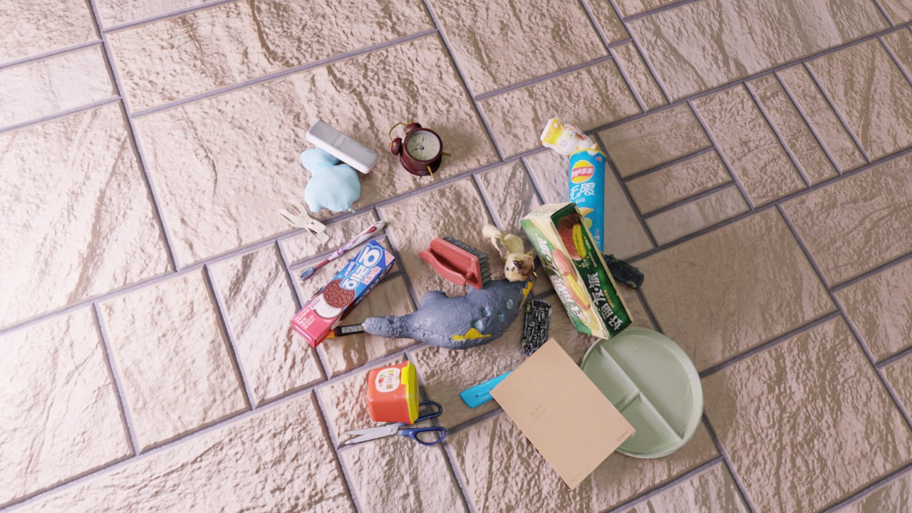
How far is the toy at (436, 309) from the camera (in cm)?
113.9
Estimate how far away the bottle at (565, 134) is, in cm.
129.2
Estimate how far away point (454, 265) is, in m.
1.123
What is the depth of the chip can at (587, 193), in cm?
124.0
